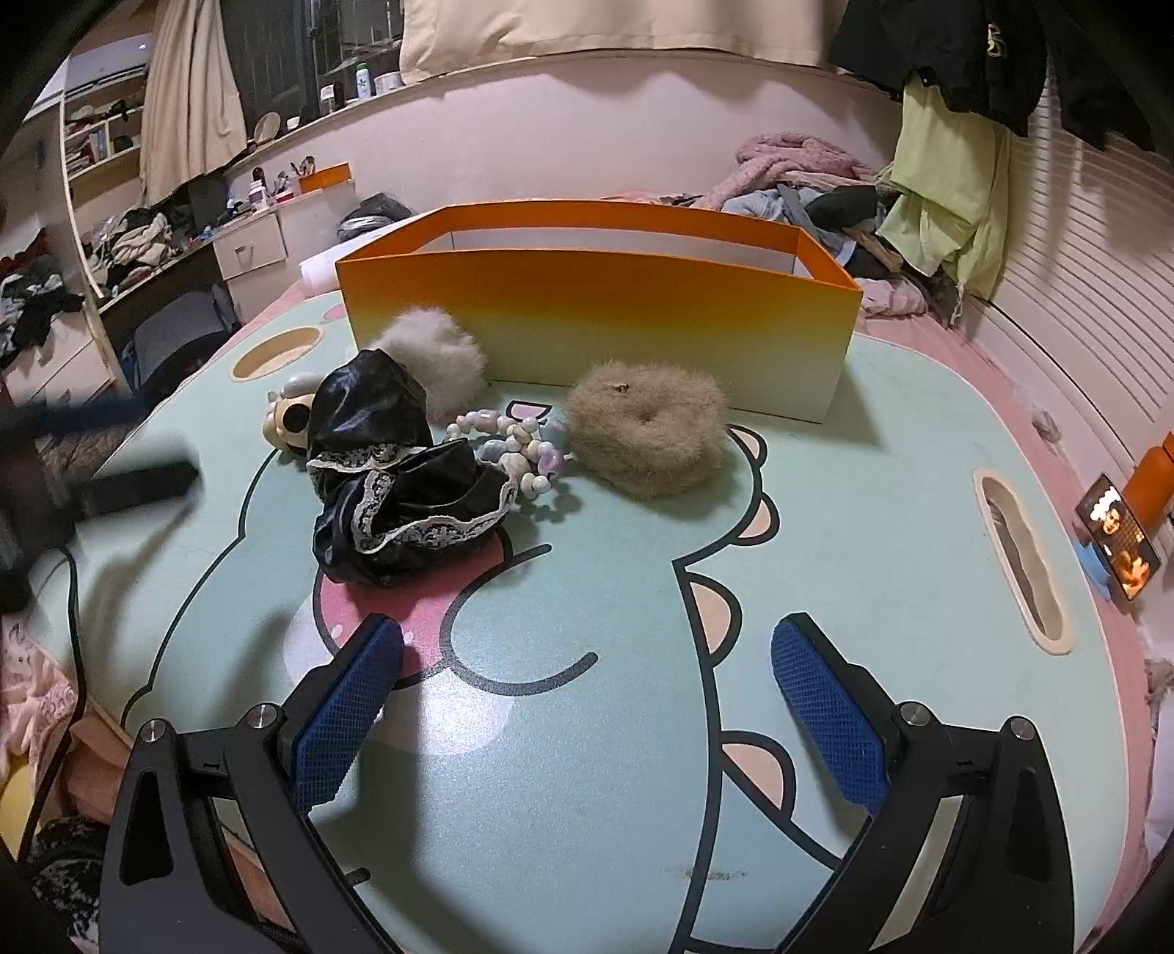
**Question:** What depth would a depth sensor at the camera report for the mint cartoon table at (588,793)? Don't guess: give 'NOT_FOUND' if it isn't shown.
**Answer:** Approximately 10 cm.

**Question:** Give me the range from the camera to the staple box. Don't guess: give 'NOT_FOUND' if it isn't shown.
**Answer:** NOT_FOUND

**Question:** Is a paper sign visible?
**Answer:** Nope.

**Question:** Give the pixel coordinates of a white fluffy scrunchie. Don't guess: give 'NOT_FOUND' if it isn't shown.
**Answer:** (441,353)

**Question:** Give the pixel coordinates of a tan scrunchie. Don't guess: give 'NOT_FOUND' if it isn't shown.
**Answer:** (646,434)

